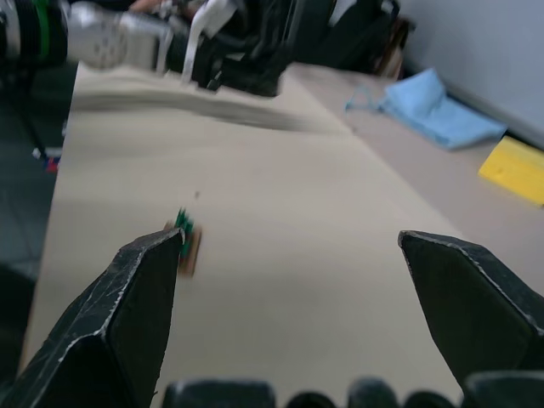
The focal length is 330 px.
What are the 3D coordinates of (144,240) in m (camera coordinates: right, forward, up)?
(-0.031, 0.082, -0.009)

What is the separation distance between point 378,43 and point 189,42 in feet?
2.283

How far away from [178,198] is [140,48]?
0.205 m

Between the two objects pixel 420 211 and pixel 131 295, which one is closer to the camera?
pixel 131 295

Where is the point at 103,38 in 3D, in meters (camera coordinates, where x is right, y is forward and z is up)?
(-0.179, 0.350, 0.178)

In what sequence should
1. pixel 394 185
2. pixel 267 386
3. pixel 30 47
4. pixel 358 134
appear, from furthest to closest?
pixel 358 134 > pixel 394 185 > pixel 30 47 > pixel 267 386

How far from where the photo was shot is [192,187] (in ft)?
0.997

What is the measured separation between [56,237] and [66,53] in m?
0.230

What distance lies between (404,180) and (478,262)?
38.4 centimetres

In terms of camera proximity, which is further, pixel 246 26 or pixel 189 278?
pixel 246 26

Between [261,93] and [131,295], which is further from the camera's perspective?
[261,93]

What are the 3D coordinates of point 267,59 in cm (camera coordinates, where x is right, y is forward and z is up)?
(-0.3, 39.2, 17.4)

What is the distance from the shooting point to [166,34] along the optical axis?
374 mm

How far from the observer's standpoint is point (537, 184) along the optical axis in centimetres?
47.4

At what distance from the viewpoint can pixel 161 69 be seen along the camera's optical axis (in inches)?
15.55

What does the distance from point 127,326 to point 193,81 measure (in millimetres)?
380

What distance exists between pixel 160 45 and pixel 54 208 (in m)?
0.231

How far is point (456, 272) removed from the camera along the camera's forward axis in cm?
7.5

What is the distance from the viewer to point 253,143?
1.318ft

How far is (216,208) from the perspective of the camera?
287mm

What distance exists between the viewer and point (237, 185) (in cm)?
32.2

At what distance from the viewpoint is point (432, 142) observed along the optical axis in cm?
59.0

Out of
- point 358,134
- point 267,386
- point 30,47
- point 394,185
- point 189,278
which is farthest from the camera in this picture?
point 358,134
